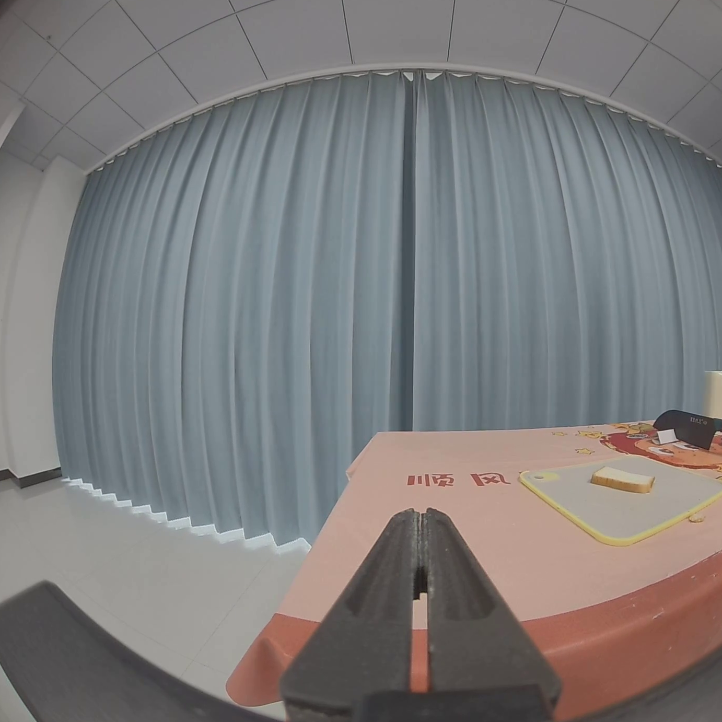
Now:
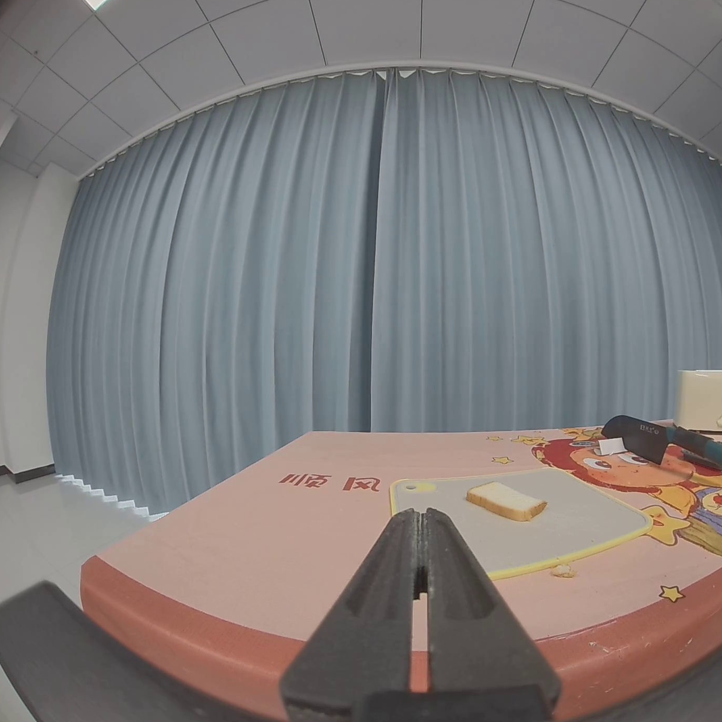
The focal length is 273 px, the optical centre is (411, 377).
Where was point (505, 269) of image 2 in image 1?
[538, 273]
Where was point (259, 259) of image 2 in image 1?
[291, 257]
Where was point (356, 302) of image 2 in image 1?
[395, 303]
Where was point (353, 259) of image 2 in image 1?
[392, 260]
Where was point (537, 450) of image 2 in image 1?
[605, 442]
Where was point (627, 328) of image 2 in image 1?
[646, 330]
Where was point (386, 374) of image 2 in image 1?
[427, 374]
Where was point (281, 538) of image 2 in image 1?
[474, 537]
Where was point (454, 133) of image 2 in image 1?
[484, 138]
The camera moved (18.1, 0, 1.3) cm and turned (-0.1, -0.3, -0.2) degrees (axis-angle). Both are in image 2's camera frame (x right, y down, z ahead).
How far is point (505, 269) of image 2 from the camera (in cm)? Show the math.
Same point in image 1: (538, 273)
Lens distortion: too large to triangulate
Depth ≈ 117.2 cm
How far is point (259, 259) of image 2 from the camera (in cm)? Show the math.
Same point in image 1: (291, 257)
Lens distortion: too large to triangulate
Depth ≈ 118.9 cm
